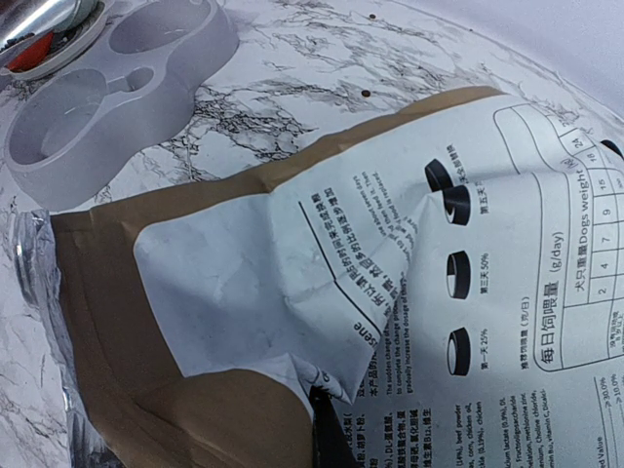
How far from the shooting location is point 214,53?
1.030ft

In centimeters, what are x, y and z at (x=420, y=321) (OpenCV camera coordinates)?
(3.8, 2.9, 10.4)

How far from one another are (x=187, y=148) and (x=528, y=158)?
0.267m

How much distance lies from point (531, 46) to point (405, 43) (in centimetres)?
21.2

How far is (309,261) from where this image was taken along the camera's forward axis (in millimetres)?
108

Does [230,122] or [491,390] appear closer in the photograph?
[491,390]

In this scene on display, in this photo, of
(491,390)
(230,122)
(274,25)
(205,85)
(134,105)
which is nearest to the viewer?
(491,390)

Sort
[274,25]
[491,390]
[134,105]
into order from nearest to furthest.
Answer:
[491,390]
[134,105]
[274,25]

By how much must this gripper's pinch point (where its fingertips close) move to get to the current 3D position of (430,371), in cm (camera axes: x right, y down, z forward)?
(4.0, -0.6, 0.5)

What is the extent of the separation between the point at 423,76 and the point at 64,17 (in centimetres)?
52.6

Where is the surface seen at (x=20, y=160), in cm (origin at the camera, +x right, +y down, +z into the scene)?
(-28.1, -7.1, 24.6)

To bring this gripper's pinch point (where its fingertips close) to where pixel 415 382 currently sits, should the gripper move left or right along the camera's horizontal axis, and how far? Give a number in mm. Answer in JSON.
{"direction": "right", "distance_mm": 36}

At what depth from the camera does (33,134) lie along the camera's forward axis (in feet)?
0.896

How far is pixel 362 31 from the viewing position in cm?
35.6

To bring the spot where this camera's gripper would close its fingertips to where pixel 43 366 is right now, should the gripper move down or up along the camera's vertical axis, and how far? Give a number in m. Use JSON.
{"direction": "down", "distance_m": 0.061}

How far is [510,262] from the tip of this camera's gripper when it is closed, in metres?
0.079

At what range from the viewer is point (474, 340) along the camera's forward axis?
9.6 cm

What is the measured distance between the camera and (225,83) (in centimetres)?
31.9

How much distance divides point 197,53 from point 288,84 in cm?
9.9

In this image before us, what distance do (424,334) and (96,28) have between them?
0.550 metres

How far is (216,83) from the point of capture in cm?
32.0

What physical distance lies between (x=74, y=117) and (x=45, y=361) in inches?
9.96

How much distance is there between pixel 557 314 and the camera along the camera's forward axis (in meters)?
0.087

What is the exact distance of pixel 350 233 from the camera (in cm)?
10.9

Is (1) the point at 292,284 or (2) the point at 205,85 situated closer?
(1) the point at 292,284

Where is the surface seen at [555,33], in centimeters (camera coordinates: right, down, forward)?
(34.9, -27.5, 31.8)
